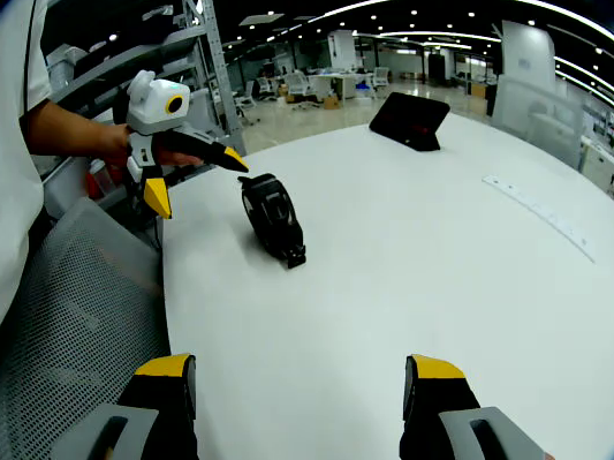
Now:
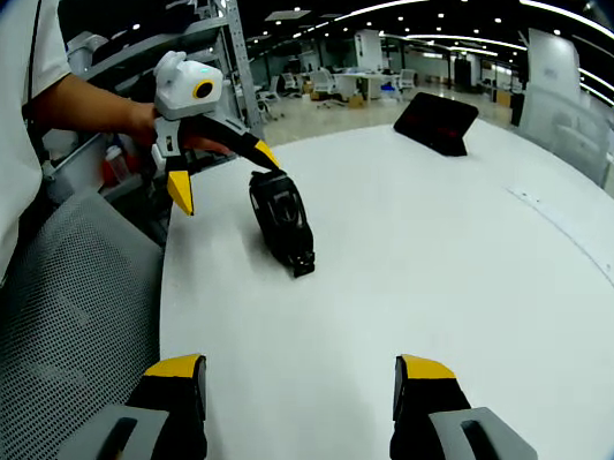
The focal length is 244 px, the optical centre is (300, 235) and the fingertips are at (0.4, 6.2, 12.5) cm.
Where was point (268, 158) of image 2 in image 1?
[241, 164]
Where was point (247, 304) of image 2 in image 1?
[243, 301]
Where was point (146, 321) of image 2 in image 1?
[153, 322]
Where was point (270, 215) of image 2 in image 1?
[263, 214]
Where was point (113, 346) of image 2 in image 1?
[125, 347]
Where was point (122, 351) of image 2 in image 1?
[134, 351]
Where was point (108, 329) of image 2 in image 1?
[119, 331]
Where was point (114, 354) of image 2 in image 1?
[127, 355]
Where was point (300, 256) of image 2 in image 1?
[292, 250]
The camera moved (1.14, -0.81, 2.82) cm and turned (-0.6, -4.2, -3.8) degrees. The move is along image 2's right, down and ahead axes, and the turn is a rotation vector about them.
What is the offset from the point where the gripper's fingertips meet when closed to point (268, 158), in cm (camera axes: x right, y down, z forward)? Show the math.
In image 1: (241, 164)
Lens distortion: small
With the camera's turn undone = (241, 164) rotated by (0.6, 4.2, 3.8) degrees = (264, 159)
Shift in x = 264 - 268 = -4 px, too small to triangulate
Estimated depth ≈ 27.3 cm
Right of the camera ≈ -3.6 cm
Down from the camera ≈ -9.0 cm
From the fingertips = (right, down, depth) - fingertips = (-3.6, -9.0, 27.3) - (0.4, 6.2, 12.5) = (-4.0, -15.2, 14.8) cm
Would closing now pinch that exact spot? no
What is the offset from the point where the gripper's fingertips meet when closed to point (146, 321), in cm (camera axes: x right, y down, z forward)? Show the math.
In image 1: (153, 322)
Lens distortion: large, but it mostly cancels out here
With the camera's turn undone = (153, 322) rotated by (0.6, 4.2, 3.8) degrees = (172, 307)
Shift in x = 172 - 146 = 26 px
Pixels from centre = 172 - 300 = -128 px
Depth = (focal length · move right - pixels from centre · move ahead) / shift = (244 · 1.14 - (-128) · 2.82) / 26 = (278.16 - (-360.96)) / 26 = 639.12 / 26 = 24.6 cm
Right of the camera ≈ -18.9 cm
Down from the camera ≈ 10.5 cm
From the fingertips = (right, down, depth) - fingertips = (-18.9, 10.5, 24.6) - (0.4, 6.2, 12.5) = (-19.3, 4.3, 12.1) cm
Would closing now pinch that exact spot? no
